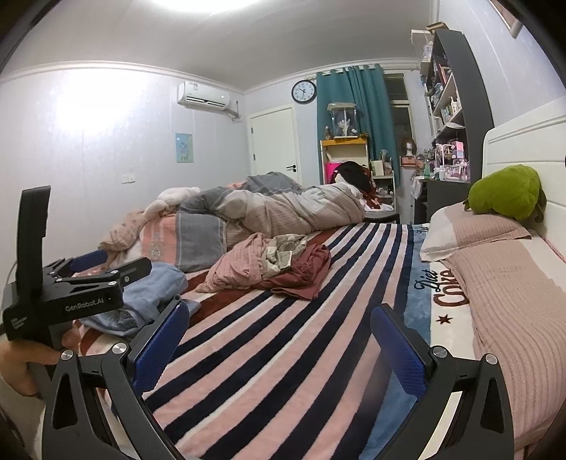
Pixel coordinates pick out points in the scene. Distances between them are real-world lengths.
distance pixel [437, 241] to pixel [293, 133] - 305.9 centimeters
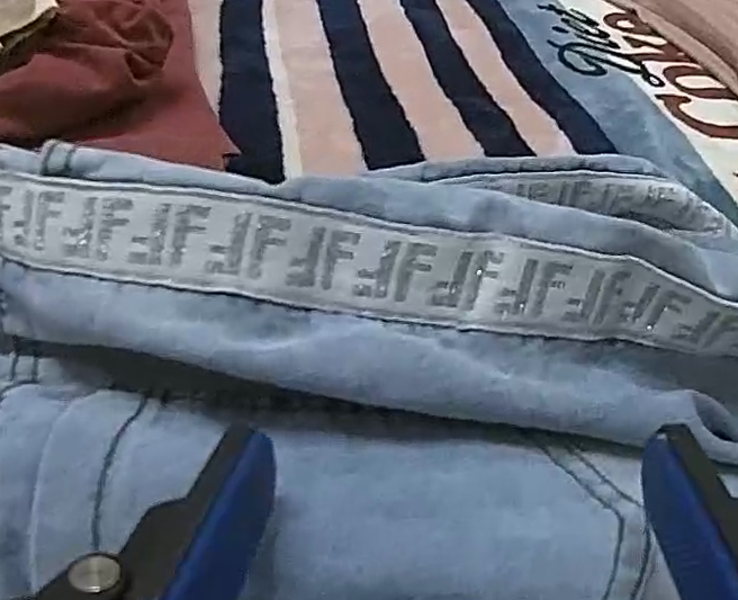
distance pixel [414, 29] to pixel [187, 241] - 37.5 centimeters
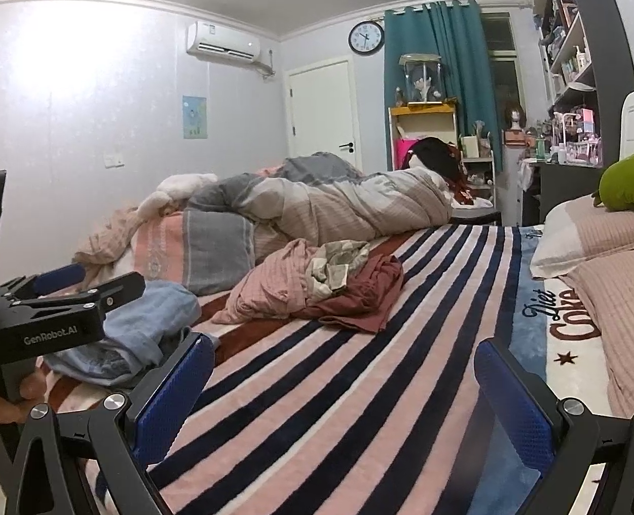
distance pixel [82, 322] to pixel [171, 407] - 9.4 centimeters
